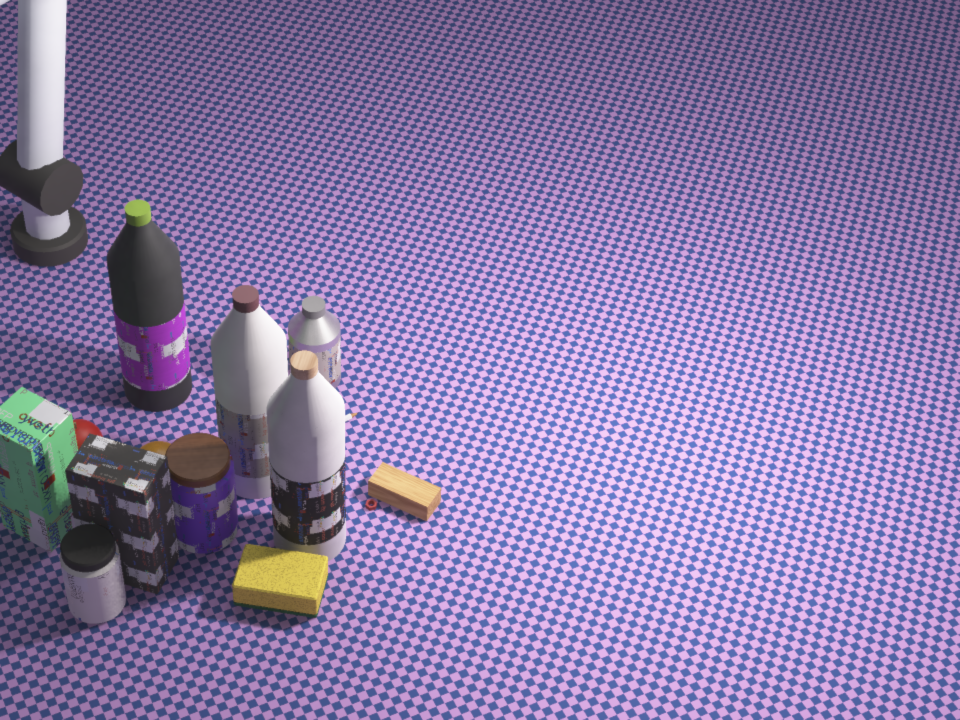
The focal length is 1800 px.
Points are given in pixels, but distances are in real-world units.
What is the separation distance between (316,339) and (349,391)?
109 mm

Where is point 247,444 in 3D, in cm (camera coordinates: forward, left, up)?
(216.1, 27.9, -10.1)

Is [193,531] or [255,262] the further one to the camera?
[255,262]

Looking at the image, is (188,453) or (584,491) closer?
(188,453)

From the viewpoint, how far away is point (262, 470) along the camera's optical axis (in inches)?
86.53

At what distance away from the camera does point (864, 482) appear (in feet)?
7.550

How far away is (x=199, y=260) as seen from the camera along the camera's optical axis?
2528 millimetres

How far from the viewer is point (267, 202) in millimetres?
2620

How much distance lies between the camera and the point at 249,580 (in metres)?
2.100

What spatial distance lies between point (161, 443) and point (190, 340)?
248mm

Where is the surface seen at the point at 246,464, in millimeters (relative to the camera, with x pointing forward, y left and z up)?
(2188, 284, -127)

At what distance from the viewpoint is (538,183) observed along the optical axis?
2.679 meters

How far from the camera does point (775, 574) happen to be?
2192 millimetres

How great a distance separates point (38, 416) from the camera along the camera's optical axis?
206.3 cm

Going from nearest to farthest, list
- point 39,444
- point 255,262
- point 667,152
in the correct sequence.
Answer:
point 39,444
point 255,262
point 667,152

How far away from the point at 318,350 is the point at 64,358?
13.96 inches

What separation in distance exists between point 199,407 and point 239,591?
1.072ft
